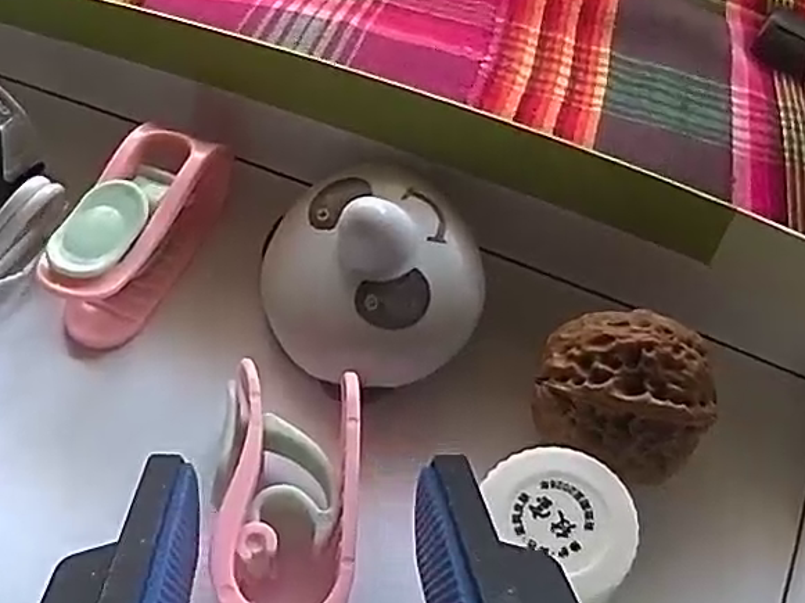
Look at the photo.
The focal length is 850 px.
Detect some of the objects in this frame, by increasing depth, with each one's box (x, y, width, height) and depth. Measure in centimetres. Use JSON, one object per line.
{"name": "brown walnut", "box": [532, 309, 186, 176], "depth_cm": 12.7}
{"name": "white round toy", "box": [260, 164, 225, 223], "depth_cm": 14.5}
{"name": "pink plastic clip", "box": [37, 125, 194, 226], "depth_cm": 16.4}

